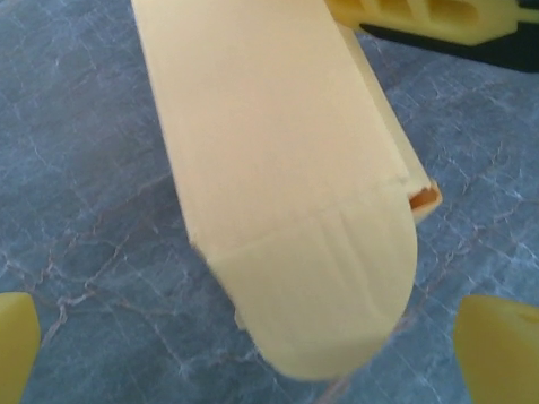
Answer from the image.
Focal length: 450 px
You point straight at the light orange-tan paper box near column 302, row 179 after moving 1.0 centimeters to the right and 3.4 centimeters up.
